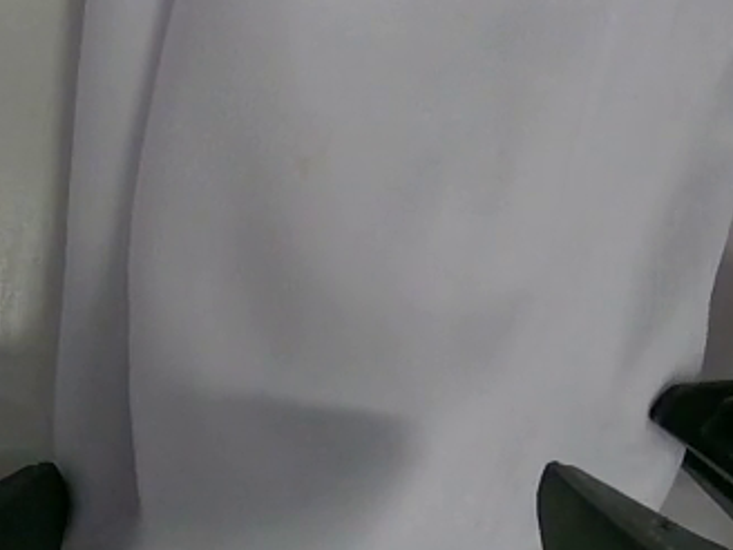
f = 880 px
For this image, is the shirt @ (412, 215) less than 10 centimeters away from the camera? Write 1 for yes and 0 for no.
0
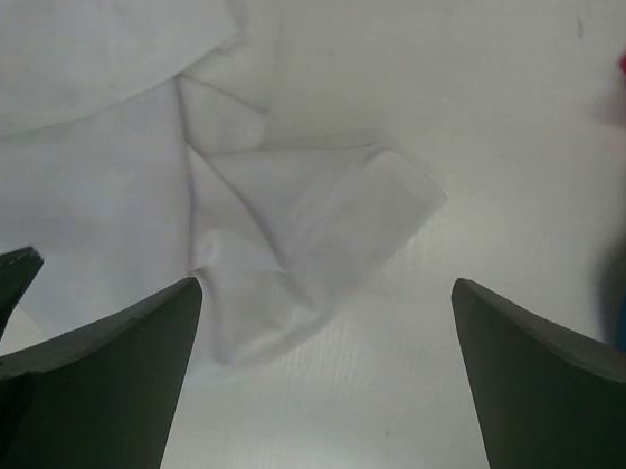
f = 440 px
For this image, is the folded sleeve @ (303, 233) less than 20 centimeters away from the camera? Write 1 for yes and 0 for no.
0
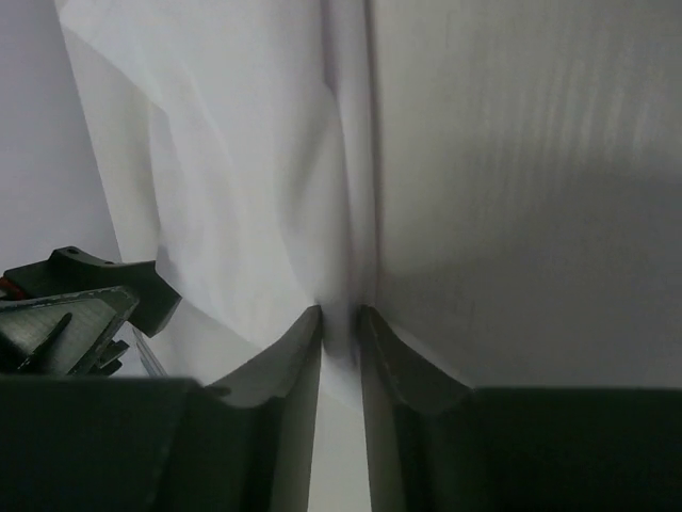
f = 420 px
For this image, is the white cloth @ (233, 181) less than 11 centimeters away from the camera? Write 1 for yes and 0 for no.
0
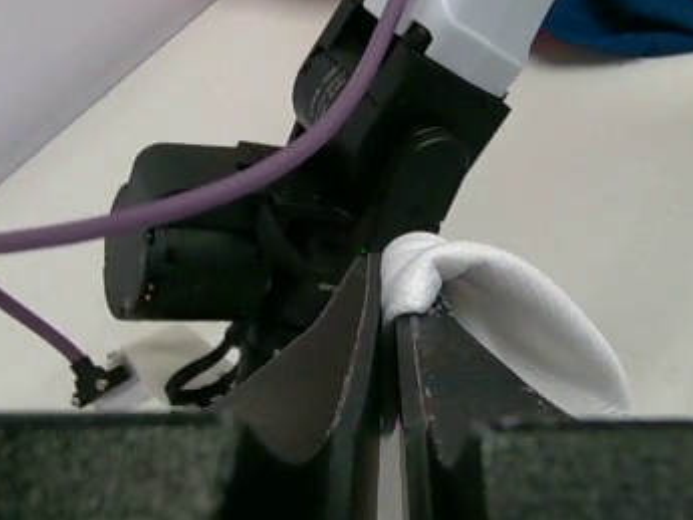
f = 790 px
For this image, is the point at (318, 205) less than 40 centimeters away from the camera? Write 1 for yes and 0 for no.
1
